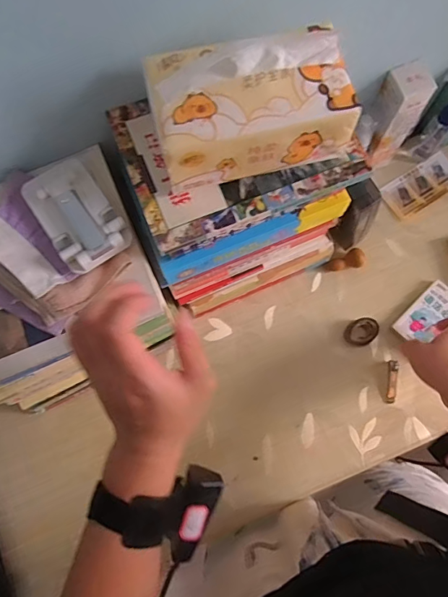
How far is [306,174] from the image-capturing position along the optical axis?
0.395 meters

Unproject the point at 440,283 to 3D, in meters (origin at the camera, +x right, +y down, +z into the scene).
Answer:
(0.314, -0.022, 0.629)

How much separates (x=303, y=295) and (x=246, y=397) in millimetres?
168

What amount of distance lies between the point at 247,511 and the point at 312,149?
452 mm

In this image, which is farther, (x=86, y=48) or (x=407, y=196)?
(x=86, y=48)

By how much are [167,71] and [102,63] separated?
3.810ft

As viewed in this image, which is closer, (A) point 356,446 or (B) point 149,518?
(B) point 149,518

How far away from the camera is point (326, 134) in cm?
34.8

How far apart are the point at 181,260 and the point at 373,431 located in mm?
369

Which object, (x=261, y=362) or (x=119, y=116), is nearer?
(x=119, y=116)

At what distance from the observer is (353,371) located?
610 mm

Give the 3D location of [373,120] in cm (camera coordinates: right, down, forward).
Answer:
(19.7, -23.5, 57.2)

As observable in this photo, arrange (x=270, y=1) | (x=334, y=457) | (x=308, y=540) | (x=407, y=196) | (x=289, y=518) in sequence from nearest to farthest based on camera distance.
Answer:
(x=308, y=540) → (x=289, y=518) → (x=334, y=457) → (x=407, y=196) → (x=270, y=1)

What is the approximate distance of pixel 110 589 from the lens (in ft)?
0.984

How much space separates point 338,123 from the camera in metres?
0.339

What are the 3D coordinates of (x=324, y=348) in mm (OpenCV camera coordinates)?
(142, 70, 616)

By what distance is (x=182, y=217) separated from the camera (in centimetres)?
38.3

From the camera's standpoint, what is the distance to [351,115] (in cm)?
33.3

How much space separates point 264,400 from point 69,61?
3.845 ft

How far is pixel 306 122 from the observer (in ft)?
1.087

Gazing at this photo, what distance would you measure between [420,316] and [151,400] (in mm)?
461

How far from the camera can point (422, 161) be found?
0.679 meters

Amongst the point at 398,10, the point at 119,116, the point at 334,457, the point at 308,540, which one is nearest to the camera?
the point at 119,116
